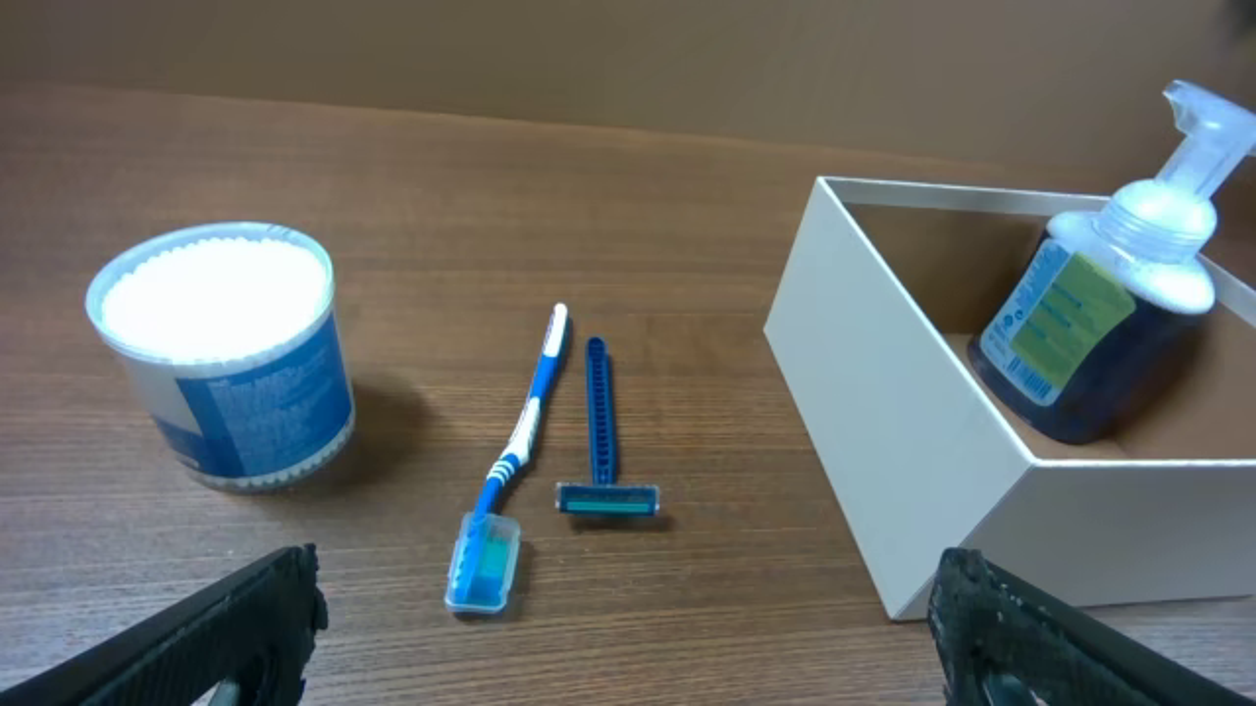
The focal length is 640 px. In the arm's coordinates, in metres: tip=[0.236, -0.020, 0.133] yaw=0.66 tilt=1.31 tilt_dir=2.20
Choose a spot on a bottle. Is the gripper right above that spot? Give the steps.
Bottle: at (1113, 295)
Spot straight below the gripper: below the picture
Error right in the picture ≈ 0.242 m
Error up in the picture ≈ 0.197 m
Picture right, in the arm's axes = (cos(yaw), sin(yaw)) = (cos(0.66), sin(0.66)) = (0.790, 0.613)
Picture up, in the arm's axes = (-sin(yaw), cos(yaw)) = (-0.613, 0.790)
Move = error right × picture right + error up × picture up = 0.242 × (0.790, 0.613) + 0.197 × (-0.613, 0.790) = (0.070, 0.304) m
Goal = tip + move = (0.236, -0.020) + (0.070, 0.304) = (0.306, 0.284) m
Length of the move = √(0.070² + 0.304²) = 0.312 m
Lined up (within 0.02 m)? 0.312 ≥ 0.02, so no
